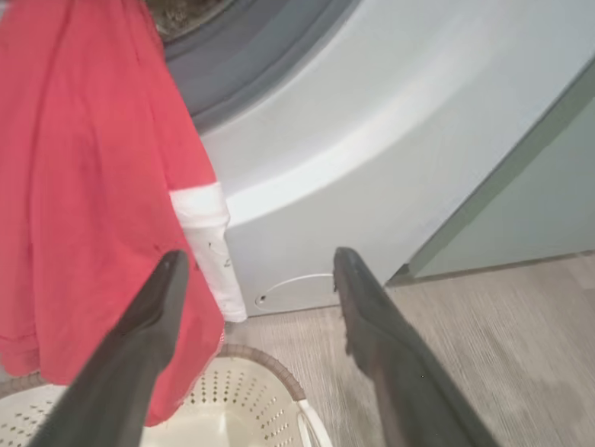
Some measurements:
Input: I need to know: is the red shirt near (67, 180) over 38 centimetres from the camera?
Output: no
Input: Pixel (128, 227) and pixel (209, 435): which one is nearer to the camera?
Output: pixel (128, 227)
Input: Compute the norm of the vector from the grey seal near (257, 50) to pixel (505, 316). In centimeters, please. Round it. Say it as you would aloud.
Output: fifty-seven centimetres
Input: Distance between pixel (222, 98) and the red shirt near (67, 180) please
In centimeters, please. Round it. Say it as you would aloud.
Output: nine centimetres
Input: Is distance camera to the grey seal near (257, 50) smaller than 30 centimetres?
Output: yes
